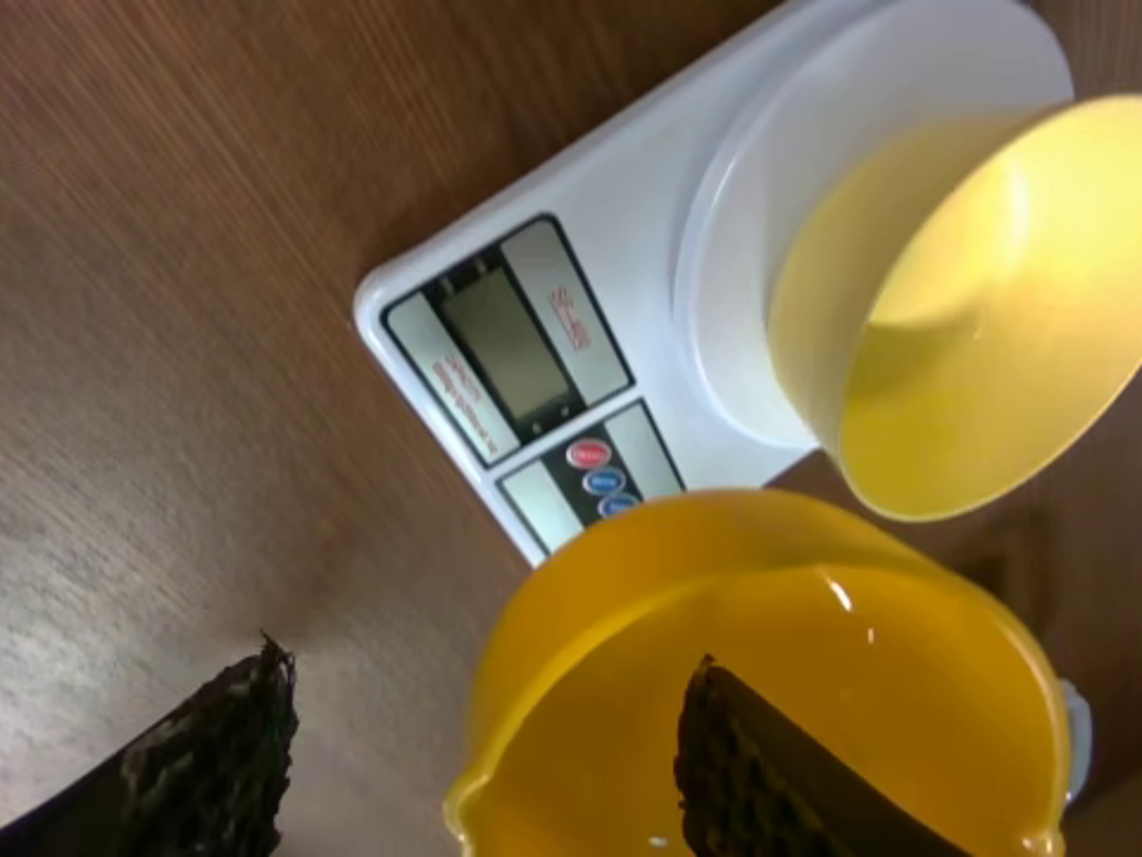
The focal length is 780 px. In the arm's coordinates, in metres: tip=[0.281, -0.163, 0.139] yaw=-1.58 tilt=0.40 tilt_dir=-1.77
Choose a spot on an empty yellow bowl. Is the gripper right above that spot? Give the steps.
Empty yellow bowl: pixel (1000, 301)
Going straight down, the gripper lands at: (287, 295)
Error right in the image ≈ 0.219 m
Error up in the image ≈ -0.012 m
Image right, in the arm's axes = (cos(yaw), sin(yaw)) = (cos(-1.58), sin(-1.58)) = (-0.009, -1.000)
Image up, in the arm's axes = (-sin(yaw), cos(yaw)) = (1.000, -0.009)
Move = error right × image right + error up × image up = 0.219 × (-0.009, -1.000) + (-0.012) × (1.000, -0.009) = (-0.014, -0.219) m
Goal = tip + move = (0.281, -0.163) + (-0.014, -0.219) = (0.267, -0.382) m
Length of the move = √((-0.014)² + (-0.219)²) = 0.219 m
Lined up (within 0.02 m)? 0.219 ≥ 0.02, so no
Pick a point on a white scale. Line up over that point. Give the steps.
White scale: pixel (522, 358)
Going straight down, the gripper lands at: (287, 295)
Error right in the image ≈ 0.063 m
Error up in the image ≈ -0.021 m
Image right, in the arm's axes = (cos(yaw), sin(yaw)) = (cos(-1.58), sin(-1.58)) = (-0.009, -1.000)
Image up, in the arm's axes = (-sin(yaw), cos(yaw)) = (1.000, -0.009)
Move = error right × image right + error up × image up = 0.063 × (-0.009, -1.000) + (-0.021) × (1.000, -0.009) = (-0.022, -0.063) m
Goal = tip + move = (0.281, -0.163) + (-0.022, -0.063) = (0.259, -0.226) m
Length of the move = √((-0.022)² + (-0.063)²) = 0.067 m
Already lined up (within 0.02 m)? 0.067 ≥ 0.02, so no
